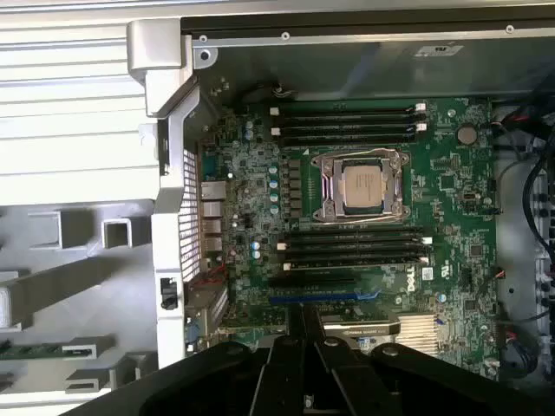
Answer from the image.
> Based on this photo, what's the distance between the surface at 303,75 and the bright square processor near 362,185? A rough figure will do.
Approximately 13 cm
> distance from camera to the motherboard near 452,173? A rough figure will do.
Approximately 35 cm
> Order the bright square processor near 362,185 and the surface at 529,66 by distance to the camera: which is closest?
The surface at 529,66
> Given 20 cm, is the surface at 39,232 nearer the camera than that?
No
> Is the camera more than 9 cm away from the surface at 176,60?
Yes
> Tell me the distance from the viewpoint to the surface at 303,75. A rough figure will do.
Approximately 29 cm
